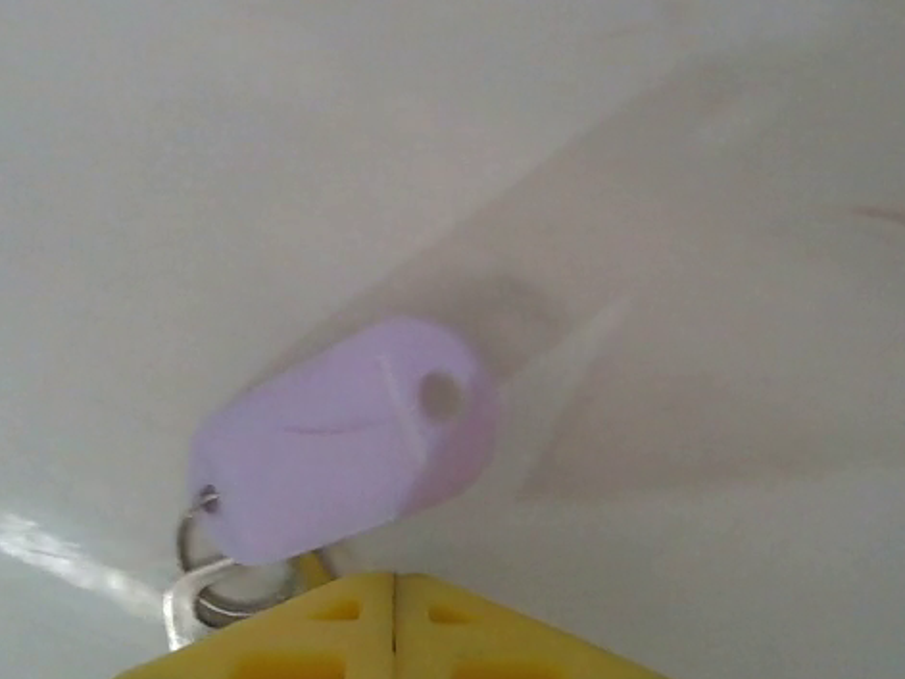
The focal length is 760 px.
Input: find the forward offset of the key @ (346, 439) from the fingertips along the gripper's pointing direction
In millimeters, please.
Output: 17 mm
